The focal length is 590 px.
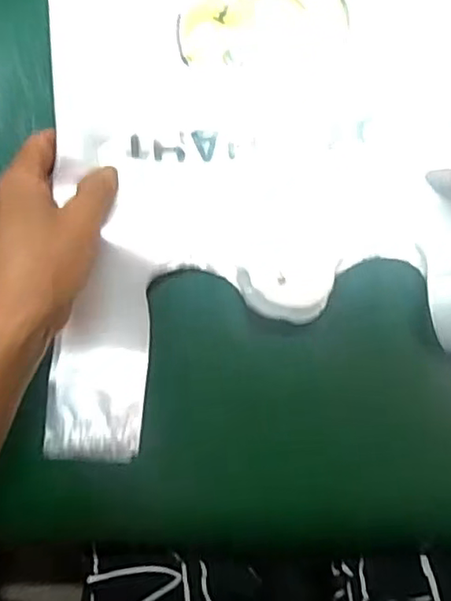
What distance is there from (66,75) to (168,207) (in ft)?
0.369

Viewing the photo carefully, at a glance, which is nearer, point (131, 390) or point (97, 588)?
point (131, 390)

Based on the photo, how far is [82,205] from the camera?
0.359 m

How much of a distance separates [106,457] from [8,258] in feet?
0.483

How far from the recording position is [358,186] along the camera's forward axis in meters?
0.399

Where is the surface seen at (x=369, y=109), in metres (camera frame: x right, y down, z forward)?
(0.102, -0.134, 0.395)

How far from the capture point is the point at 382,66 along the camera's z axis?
391mm

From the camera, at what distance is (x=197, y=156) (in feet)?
1.327

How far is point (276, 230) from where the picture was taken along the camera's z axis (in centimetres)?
40.3

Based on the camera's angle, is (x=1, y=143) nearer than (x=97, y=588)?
Yes

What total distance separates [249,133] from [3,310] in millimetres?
198

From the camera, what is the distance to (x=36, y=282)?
12.98 inches

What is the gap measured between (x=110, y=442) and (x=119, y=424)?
12 mm

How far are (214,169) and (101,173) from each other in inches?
3.05

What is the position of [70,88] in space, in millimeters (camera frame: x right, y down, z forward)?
(-104, -143, 389)

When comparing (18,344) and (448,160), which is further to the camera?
(448,160)

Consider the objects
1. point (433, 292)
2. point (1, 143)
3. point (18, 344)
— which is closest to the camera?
point (18, 344)

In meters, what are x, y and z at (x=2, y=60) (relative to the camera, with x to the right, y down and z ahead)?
(-0.157, -0.170, 0.409)

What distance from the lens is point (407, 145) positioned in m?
0.388

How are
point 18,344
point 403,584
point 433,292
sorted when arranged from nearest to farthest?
point 18,344 < point 433,292 < point 403,584

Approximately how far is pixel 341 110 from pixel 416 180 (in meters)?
0.072

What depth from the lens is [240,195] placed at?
0.404m

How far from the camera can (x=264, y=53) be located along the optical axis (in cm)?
40.1
